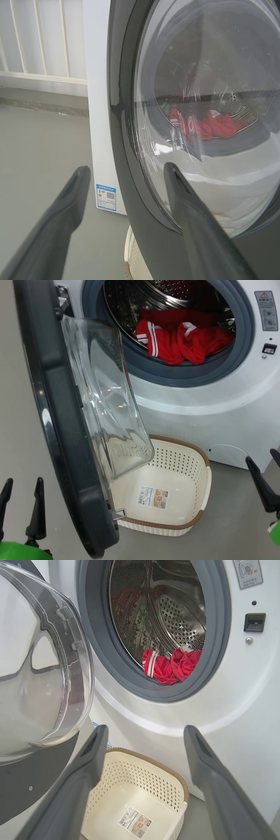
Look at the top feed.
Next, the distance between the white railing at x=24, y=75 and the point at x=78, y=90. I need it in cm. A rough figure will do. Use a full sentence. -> Going straight from the white railing at x=24, y=75 to the point at x=78, y=90 covers 34 centimetres.
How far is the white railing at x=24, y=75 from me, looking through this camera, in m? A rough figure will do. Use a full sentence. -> The camera sees the white railing at x=24, y=75 at a depth of 1.16 metres.
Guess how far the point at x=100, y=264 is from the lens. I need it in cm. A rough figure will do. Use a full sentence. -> From the lens, the point at x=100, y=264 is about 50 centimetres away.
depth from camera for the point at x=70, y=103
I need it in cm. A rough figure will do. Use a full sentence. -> The point at x=70, y=103 lies at roughly 122 centimetres from the camera.
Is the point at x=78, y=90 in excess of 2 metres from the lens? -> No
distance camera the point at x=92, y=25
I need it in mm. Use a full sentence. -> Along the camera's viewing axis, the point at x=92, y=25 is 367 millimetres out.
